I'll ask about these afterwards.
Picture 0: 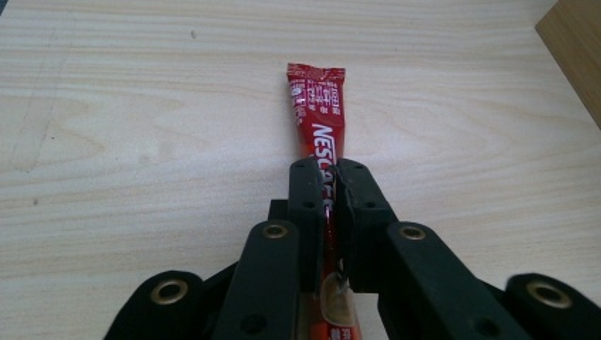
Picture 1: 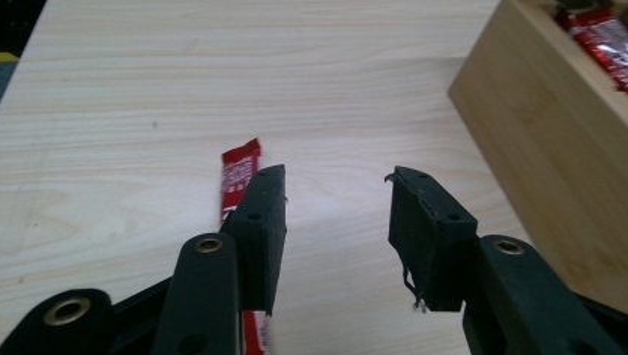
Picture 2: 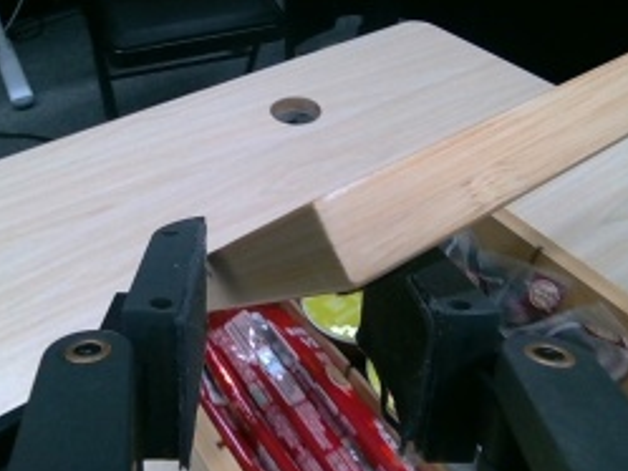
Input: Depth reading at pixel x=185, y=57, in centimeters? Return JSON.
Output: {"answer_cm": 115.0}
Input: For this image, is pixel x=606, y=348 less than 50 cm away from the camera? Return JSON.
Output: {"answer": true}
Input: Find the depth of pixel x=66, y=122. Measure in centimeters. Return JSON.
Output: {"answer_cm": 157.1}
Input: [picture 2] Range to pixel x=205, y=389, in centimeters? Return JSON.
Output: {"answer_cm": 25.5}
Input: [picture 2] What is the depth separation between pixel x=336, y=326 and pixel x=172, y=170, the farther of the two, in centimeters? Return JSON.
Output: {"answer_cm": 19.6}
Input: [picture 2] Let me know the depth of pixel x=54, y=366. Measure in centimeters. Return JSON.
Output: {"answer_cm": 6.3}
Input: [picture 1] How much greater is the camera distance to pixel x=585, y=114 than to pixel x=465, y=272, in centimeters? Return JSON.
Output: {"answer_cm": 6.8}
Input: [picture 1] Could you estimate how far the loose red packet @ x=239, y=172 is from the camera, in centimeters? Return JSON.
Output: {"answer_cm": 17.7}
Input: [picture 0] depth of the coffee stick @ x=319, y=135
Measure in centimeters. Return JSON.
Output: {"answer_cm": 11.1}
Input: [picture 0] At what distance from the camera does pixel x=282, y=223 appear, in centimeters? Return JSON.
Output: {"answer_cm": 7.4}
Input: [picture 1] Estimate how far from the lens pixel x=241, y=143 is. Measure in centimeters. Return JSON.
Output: {"answer_cm": 19.7}
